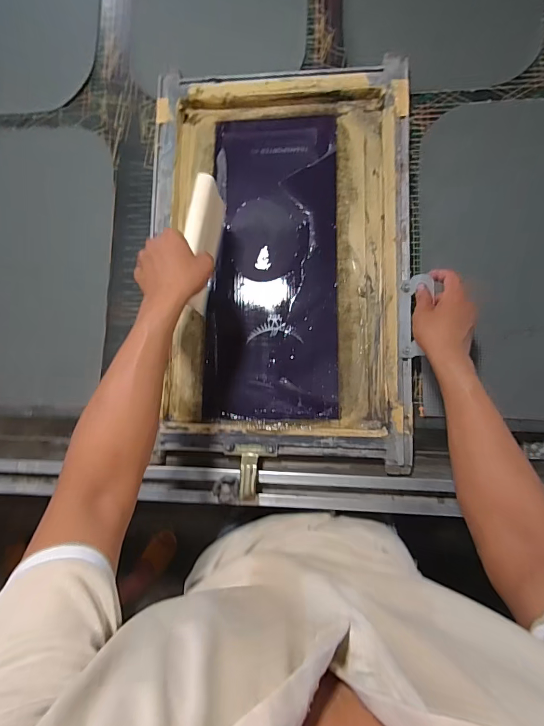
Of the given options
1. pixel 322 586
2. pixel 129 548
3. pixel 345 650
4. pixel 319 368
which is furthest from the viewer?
pixel 129 548

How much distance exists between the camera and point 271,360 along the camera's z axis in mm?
617

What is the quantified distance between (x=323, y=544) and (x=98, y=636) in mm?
277

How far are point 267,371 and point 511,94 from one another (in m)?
0.607

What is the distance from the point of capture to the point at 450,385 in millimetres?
440

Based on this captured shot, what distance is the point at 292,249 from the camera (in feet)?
2.060

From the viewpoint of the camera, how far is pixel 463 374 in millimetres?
433

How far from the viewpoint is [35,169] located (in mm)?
698

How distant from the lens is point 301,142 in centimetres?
64.6

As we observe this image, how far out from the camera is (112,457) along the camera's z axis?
0.345 meters

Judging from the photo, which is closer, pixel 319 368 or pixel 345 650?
pixel 345 650

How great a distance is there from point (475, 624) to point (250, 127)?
73.9cm

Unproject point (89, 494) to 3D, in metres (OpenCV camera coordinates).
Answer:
(-0.156, 0.113, 0.321)

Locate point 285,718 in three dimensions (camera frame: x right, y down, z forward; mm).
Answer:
(6, 156, 165)

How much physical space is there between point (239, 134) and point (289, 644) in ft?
2.347

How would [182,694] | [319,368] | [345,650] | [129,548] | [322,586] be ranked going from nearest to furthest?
1. [182,694]
2. [345,650]
3. [322,586]
4. [319,368]
5. [129,548]

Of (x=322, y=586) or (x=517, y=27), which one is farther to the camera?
(x=517, y=27)

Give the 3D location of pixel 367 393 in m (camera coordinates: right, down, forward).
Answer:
(0.151, 0.049, 0.594)

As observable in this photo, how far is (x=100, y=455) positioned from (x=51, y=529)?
67 millimetres

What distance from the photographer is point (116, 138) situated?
690mm

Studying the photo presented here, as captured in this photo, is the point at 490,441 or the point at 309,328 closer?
the point at 490,441

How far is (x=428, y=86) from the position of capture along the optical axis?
0.637 meters

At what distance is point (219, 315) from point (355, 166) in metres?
0.341
